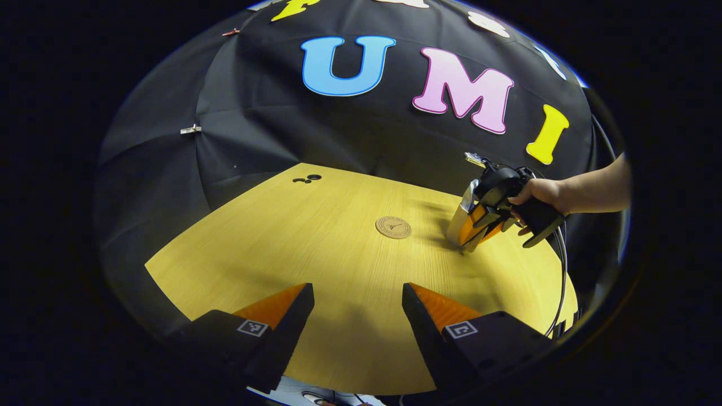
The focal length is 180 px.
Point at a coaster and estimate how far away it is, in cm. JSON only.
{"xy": [393, 227], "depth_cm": 43.4}
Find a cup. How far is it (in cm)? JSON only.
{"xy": [457, 223], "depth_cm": 37.2}
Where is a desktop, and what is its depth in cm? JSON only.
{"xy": [316, 254], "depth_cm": 31.8}
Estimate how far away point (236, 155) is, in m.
0.573
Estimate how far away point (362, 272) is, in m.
0.294
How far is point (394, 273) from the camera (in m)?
0.300
